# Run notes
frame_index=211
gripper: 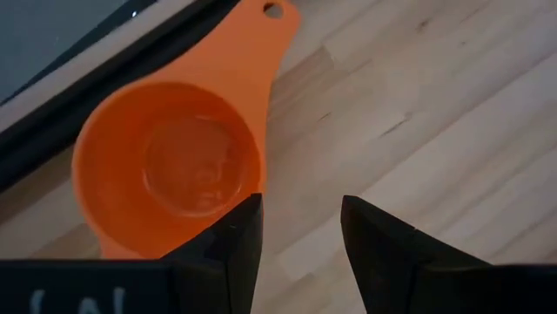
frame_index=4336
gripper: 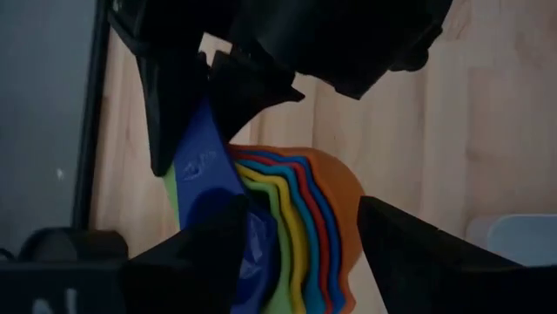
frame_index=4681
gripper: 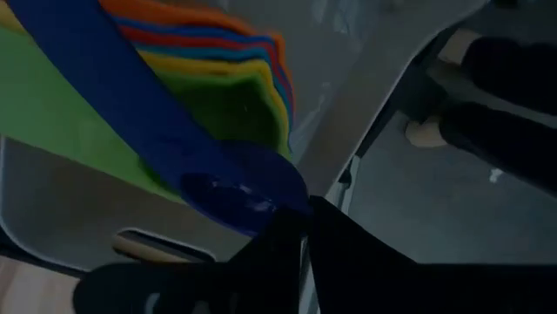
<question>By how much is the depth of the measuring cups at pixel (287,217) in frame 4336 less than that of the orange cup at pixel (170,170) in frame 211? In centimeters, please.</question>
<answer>6.7</answer>
